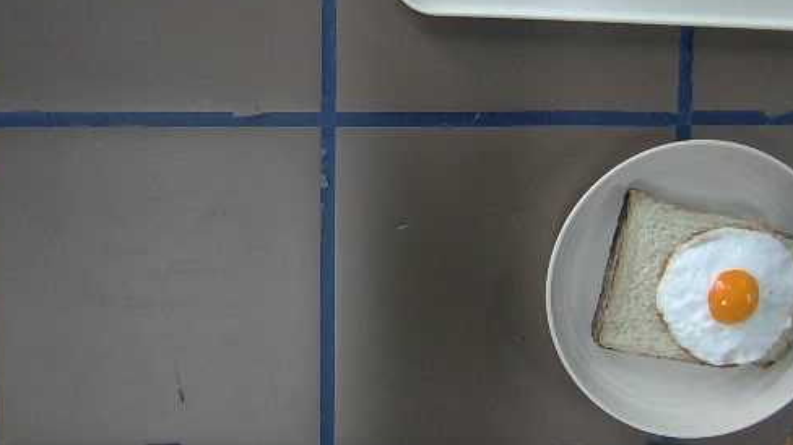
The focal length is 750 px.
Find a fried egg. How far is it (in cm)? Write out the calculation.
Location: (730, 283)
Endpoints: (728, 228), (728, 364)
Span in the image = 364 - 228 = 136 px
Real span ~ 9.2 cm
Distance from the camera = focal length * real span / span in the image = 750 * 9.2 / 136 = 50.7 cm
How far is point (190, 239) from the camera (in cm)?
52.1
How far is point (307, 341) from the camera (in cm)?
52.8
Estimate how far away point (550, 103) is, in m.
0.51
